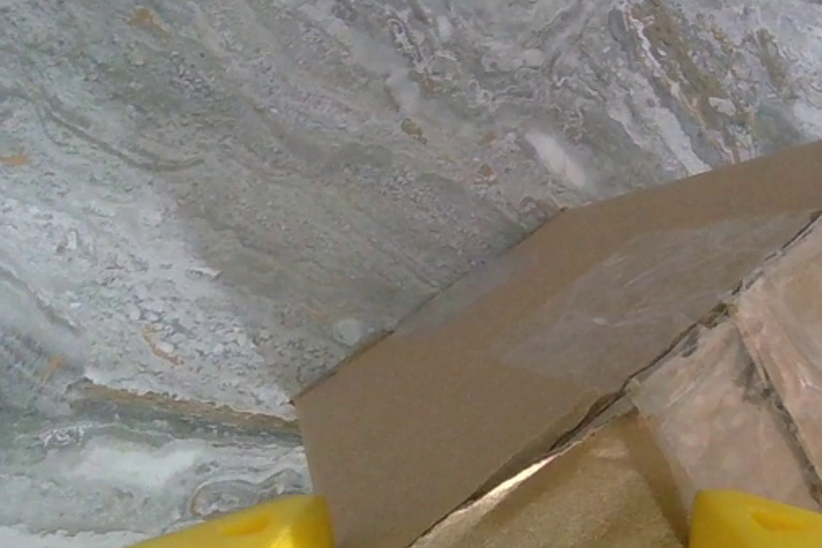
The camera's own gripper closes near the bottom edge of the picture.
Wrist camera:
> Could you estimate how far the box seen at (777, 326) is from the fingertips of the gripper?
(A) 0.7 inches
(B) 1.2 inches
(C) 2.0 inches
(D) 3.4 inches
C
